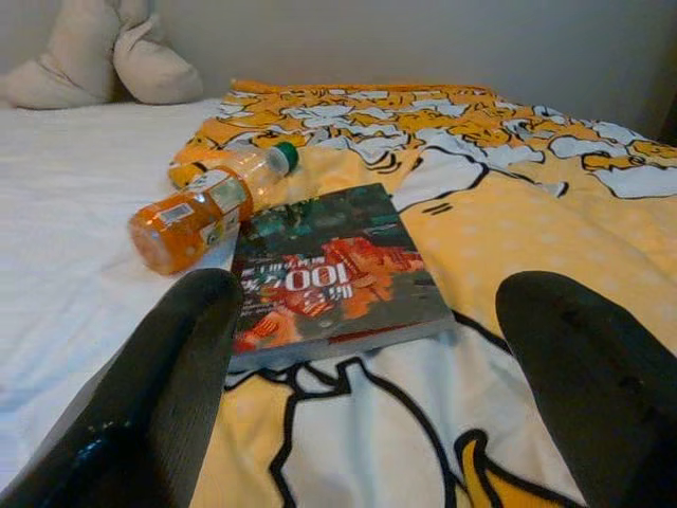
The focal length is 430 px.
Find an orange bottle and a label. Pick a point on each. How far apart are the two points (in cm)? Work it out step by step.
Orange bottle: pixel (172, 230), depth ≈ 31.6 cm
Label: pixel (182, 211), depth ≈ 32.6 cm
Difference in the image plane ≈ 1.5 cm
Depth difference = 32.6 - 31.6 = 1.0 cm
Straight-line distance = √(difference in the image plane² + depth difference²) = √(1.5² + 1.0²) = 1.8 cm
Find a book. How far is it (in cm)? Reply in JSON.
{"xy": [336, 280], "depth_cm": 28.4}
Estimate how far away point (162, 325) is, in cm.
7.1
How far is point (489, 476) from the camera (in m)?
0.193
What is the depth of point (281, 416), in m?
0.208
